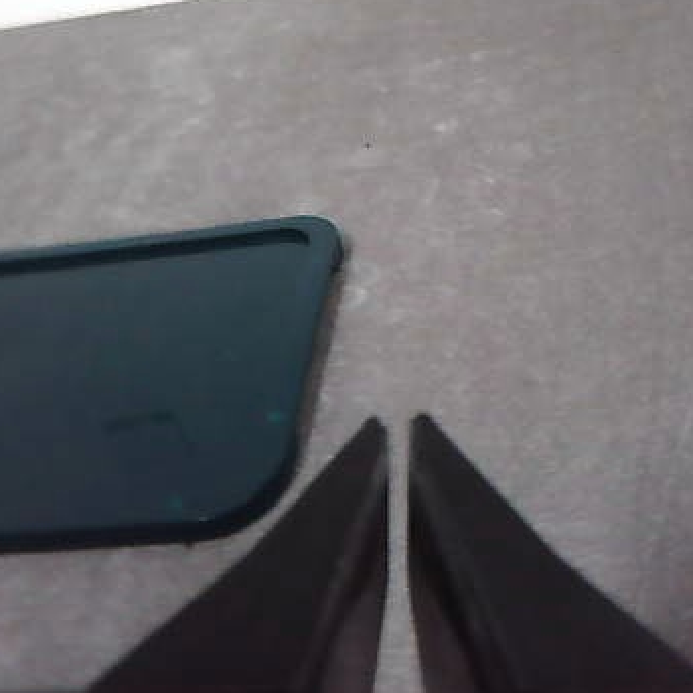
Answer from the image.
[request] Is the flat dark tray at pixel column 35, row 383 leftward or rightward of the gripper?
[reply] left
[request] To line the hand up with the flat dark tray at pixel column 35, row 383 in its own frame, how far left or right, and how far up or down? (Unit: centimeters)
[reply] 13.5 cm to the left, then 10.7 cm down
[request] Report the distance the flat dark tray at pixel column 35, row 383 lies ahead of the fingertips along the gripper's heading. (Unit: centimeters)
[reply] 19.6 cm
